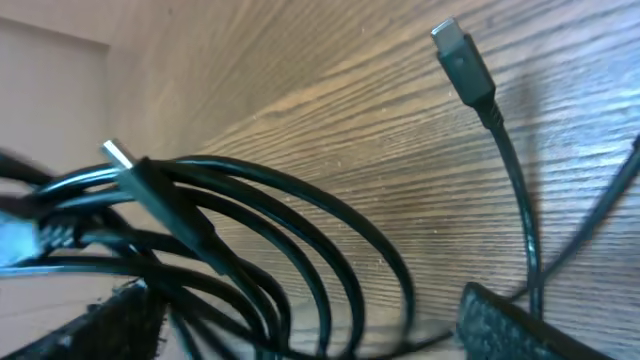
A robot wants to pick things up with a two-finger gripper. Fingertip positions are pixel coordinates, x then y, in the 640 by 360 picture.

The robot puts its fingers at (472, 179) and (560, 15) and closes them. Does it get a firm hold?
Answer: No

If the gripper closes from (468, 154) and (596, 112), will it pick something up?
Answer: No

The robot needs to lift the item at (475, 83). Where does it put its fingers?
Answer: [[443, 93], [539, 67]]

